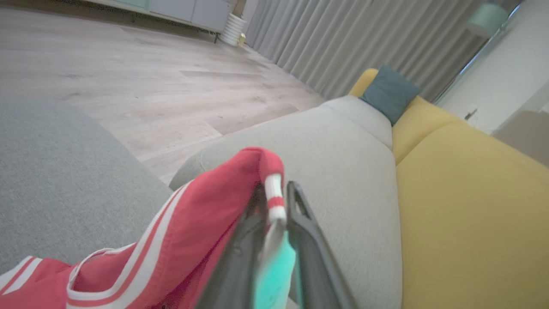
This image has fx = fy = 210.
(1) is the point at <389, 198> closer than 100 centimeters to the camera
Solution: Yes.
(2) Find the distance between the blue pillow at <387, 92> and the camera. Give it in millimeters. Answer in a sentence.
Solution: From the lens, the blue pillow at <387, 92> is about 2169 millimeters away.
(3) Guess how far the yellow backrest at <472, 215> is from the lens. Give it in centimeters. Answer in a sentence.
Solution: The distance between the lens and the yellow backrest at <472, 215> is 46.7 centimeters.
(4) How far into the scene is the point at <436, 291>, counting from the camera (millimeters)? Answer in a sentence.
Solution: Looking through the camera, the point at <436, 291> is about 407 millimeters away.
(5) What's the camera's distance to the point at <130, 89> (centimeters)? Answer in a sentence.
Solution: From where the picture was taken, the point at <130, 89> is about 111.6 centimeters away.
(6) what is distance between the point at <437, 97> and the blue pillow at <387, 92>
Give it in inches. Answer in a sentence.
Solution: The estimated distance from the blue pillow at <387, 92> to the point at <437, 97> is 45.5 inches.
